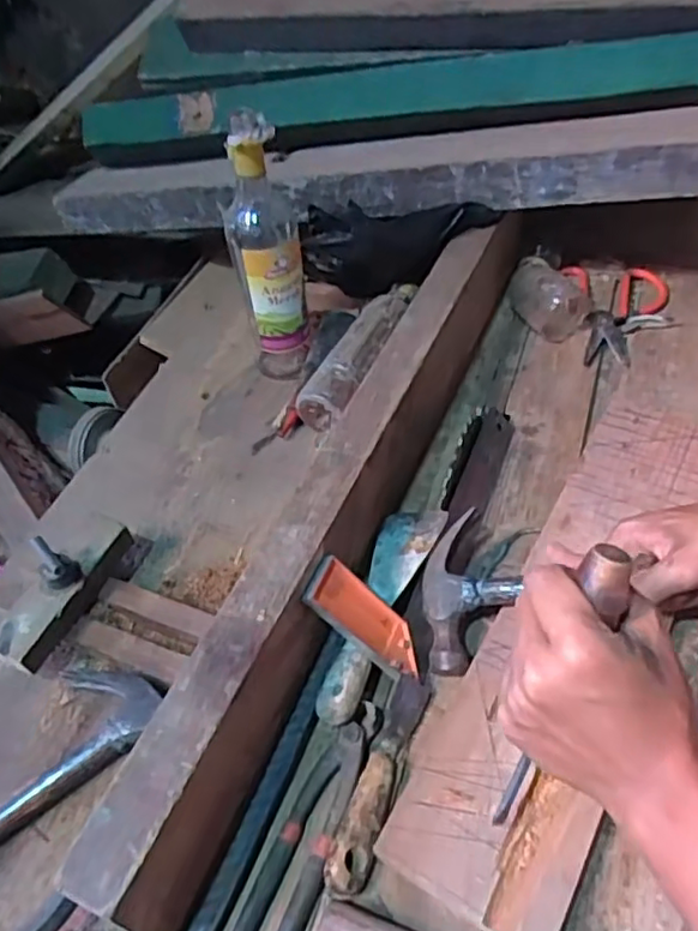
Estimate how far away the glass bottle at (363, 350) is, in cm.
78.4
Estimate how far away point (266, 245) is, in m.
0.714
